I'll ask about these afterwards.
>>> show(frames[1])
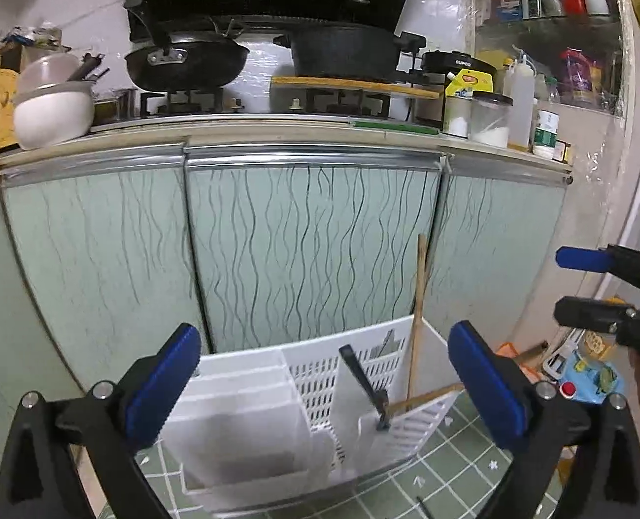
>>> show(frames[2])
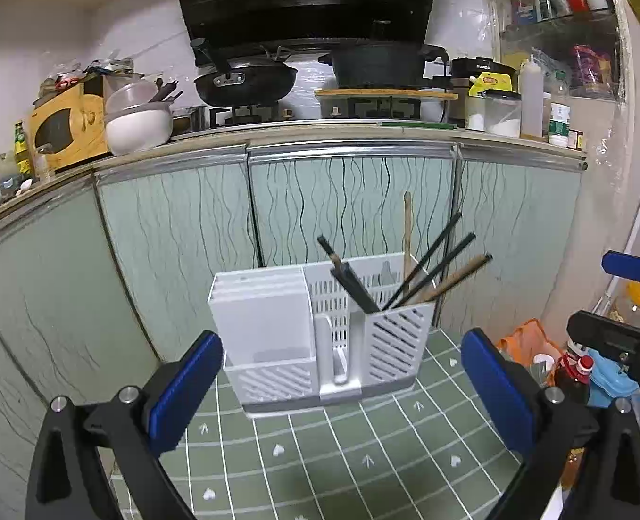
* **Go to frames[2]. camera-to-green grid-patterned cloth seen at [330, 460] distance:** 286 millimeters
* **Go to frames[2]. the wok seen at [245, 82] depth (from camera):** 650 millimeters
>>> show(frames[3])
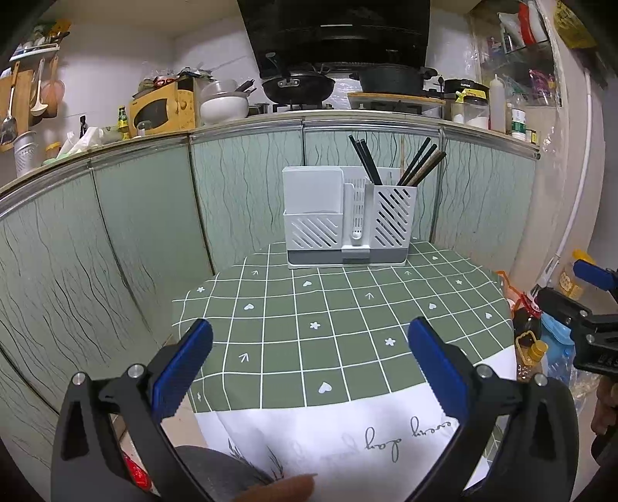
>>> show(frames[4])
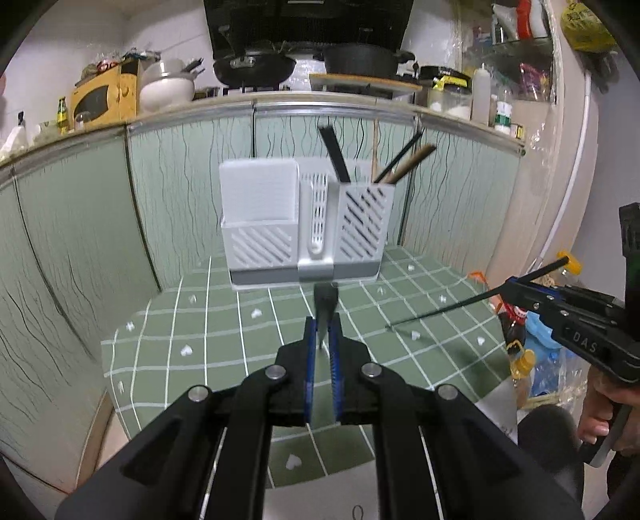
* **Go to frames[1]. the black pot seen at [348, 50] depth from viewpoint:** 571 millimeters
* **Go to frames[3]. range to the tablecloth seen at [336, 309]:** 353 millimeters
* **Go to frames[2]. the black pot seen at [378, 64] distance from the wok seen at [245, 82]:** 364 millimeters
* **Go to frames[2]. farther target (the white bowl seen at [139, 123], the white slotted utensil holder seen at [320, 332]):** The white bowl
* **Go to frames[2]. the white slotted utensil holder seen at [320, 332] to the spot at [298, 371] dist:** 58 millimeters
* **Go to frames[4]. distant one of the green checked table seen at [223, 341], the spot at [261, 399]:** The green checked table seen at [223, 341]
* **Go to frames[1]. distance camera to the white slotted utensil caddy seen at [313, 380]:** 264 millimeters
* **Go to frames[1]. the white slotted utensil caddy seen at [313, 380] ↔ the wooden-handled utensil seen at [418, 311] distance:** 117 millimeters
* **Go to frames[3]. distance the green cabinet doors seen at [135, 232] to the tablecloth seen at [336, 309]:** 629 millimeters
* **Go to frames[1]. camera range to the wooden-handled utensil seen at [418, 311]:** 272 millimeters
